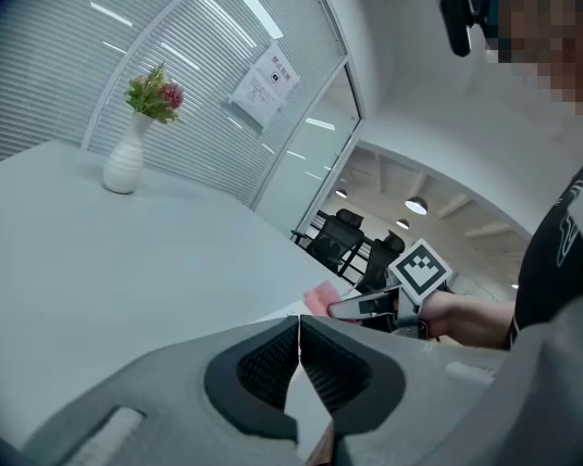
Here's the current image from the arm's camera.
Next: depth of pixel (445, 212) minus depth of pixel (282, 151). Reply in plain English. Depth difference is 1.93 metres.
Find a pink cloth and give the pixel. (323, 291)
